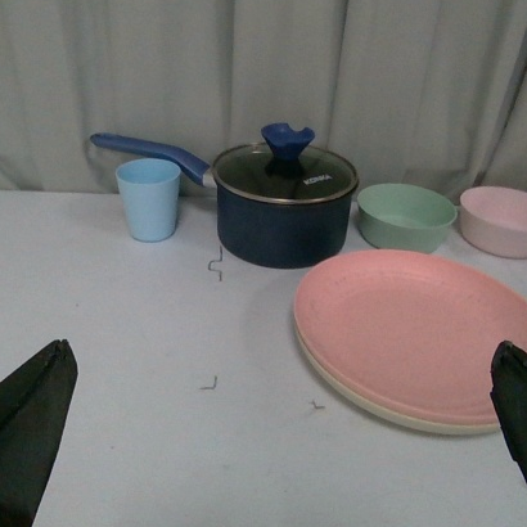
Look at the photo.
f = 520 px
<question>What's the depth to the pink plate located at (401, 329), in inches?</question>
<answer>18.9 inches</answer>
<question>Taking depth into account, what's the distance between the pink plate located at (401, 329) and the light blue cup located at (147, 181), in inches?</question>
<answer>13.5 inches</answer>
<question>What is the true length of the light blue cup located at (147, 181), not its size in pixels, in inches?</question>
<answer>4.0 inches</answer>
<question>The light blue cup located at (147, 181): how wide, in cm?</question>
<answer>6.3 centimetres</answer>
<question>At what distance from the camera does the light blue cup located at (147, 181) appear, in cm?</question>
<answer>63.6 centimetres</answer>
